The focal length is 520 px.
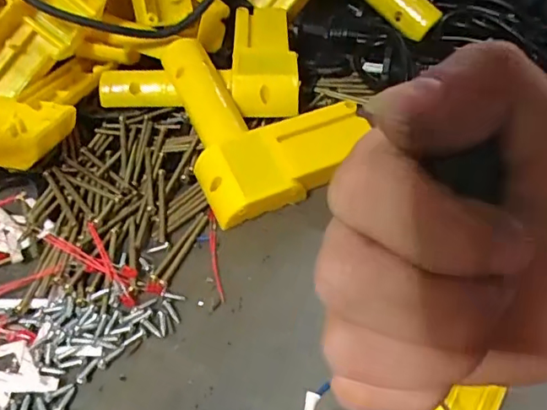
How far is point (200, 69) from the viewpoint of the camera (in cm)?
35.9

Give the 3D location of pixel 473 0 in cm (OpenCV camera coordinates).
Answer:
(17.2, -17.7, 44.7)

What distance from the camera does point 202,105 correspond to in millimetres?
349

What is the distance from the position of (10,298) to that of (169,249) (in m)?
0.089

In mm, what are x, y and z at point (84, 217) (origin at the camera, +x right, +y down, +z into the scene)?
(-115, 7, 317)

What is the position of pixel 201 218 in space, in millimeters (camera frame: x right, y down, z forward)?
(-45, 9, 324)

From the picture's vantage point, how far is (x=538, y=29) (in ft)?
1.410

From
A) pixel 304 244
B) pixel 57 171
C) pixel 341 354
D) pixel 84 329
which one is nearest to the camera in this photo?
pixel 341 354

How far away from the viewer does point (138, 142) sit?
0.358m

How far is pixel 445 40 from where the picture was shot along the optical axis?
443 millimetres

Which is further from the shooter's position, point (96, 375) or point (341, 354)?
point (96, 375)

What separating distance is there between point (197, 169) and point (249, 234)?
0.057 meters

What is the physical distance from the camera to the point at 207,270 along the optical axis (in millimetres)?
297

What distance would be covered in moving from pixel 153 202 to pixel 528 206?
242mm

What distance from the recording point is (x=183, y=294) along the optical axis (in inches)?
11.27

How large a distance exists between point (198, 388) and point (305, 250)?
0.100 meters

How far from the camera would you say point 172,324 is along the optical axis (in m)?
0.271

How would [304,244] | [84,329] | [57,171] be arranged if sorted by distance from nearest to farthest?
[84,329] < [304,244] < [57,171]

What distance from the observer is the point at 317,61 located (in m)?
0.438

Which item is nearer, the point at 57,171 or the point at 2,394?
the point at 2,394

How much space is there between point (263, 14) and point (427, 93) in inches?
13.58

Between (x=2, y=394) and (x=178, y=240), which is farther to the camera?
(x=178, y=240)

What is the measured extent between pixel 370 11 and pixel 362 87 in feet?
0.241
